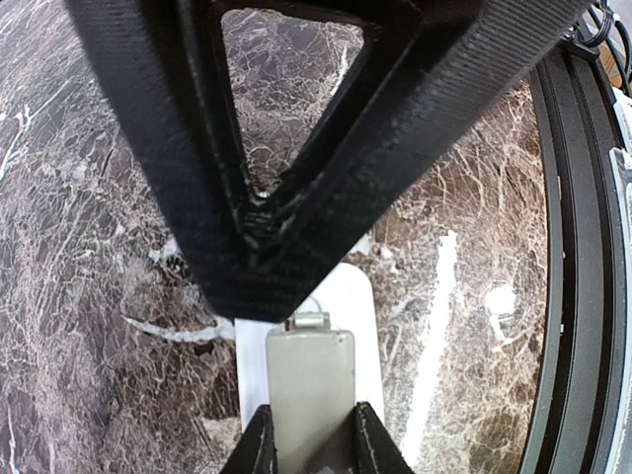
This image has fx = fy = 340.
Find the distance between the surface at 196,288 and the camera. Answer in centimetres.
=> Approx. 13.4 cm.
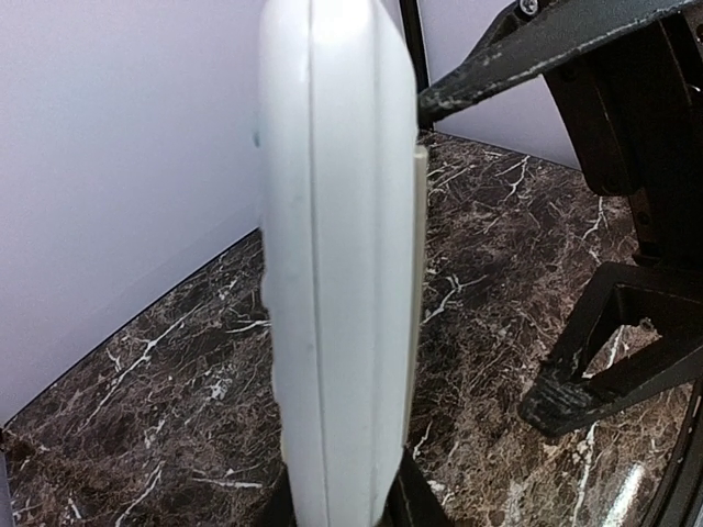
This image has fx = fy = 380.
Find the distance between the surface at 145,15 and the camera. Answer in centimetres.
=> Approx. 42.5 cm.
